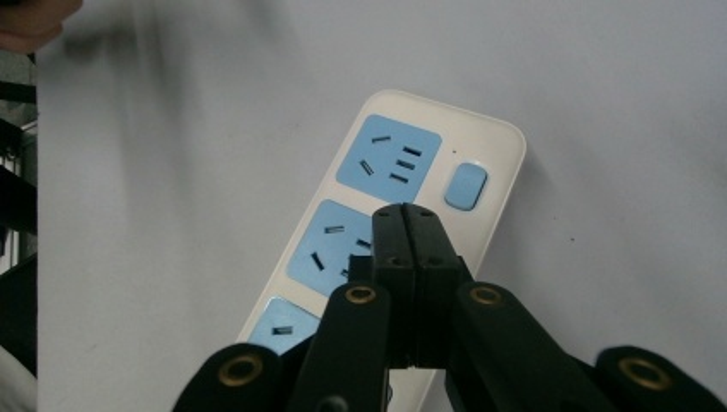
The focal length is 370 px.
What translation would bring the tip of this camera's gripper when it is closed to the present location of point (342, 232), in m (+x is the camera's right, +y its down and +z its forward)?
(-0.017, 0.004, 0.032)

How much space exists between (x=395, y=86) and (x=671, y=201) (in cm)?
13.3

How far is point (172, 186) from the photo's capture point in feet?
0.680

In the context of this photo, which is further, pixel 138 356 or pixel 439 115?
pixel 138 356

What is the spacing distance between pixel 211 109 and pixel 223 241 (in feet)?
0.277

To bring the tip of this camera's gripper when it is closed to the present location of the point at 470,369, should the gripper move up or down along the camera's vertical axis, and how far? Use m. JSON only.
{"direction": "down", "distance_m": 0.021}

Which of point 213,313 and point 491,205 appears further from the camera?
point 213,313

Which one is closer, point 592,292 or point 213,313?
point 592,292

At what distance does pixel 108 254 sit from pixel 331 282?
0.141 m

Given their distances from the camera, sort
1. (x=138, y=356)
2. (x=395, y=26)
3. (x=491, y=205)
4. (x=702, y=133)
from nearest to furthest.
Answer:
(x=491, y=205) → (x=702, y=133) → (x=138, y=356) → (x=395, y=26)

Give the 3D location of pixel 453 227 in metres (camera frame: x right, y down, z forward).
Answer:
(0.033, 0.008, 0.136)

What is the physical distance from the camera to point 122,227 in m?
0.205

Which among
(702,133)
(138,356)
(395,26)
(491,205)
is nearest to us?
(491,205)

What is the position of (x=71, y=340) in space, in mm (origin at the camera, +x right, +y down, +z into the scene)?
(-148, 69, 188)

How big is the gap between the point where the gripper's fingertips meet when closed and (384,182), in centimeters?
3.9

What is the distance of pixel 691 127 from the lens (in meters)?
0.159

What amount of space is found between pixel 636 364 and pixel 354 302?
0.141 feet

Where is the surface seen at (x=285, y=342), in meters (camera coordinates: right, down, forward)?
(-0.028, 0.049, 0.134)

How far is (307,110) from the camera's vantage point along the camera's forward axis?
0.673 ft

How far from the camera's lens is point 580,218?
0.511 ft

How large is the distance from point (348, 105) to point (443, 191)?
85 millimetres

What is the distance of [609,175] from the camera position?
0.521ft

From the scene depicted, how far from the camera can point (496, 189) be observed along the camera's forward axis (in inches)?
5.42

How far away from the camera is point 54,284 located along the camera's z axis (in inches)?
7.94

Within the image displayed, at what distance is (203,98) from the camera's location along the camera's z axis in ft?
0.739

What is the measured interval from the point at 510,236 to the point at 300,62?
151mm

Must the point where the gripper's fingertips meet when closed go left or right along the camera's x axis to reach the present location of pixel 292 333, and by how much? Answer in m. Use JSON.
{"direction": "left", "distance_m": 0.035}
